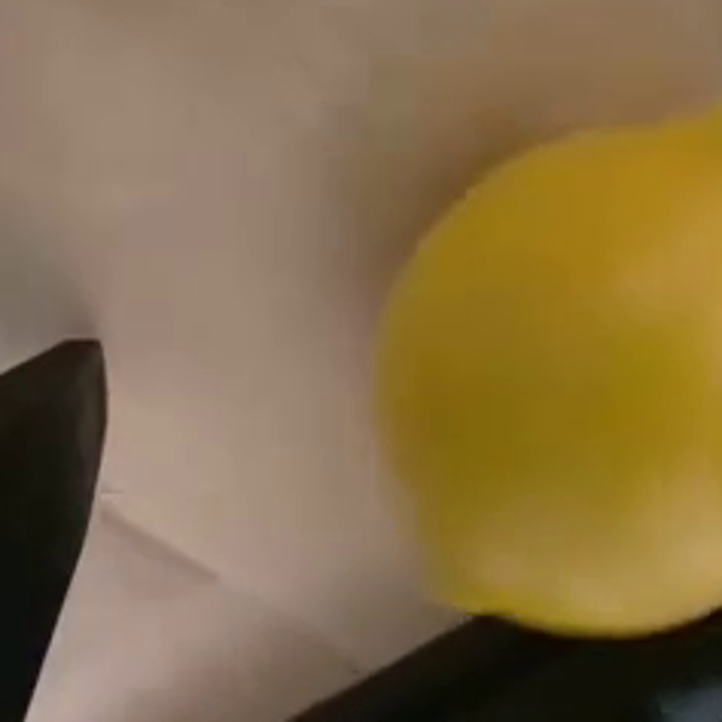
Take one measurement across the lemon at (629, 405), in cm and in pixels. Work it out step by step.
Real size ≈ 4.7 cm
Edge pixels: (568, 139), (679, 623)
Apparent size = √((679 − 568)² + (623 − 139)²) = 497 px
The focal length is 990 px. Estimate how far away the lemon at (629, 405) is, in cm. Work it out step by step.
Distance = focal length × real size ÷ apparent size = 990 × 4.7 ÷ 497 = 9.4 cm
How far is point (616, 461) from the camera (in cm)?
8.6
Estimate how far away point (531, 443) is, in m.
0.089
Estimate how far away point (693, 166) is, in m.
0.087
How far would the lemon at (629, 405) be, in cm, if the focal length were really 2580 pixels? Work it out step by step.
Distance = focal length × real size ÷ apparent size = 2580 × 4.7 ÷ 497 = 24.4 cm
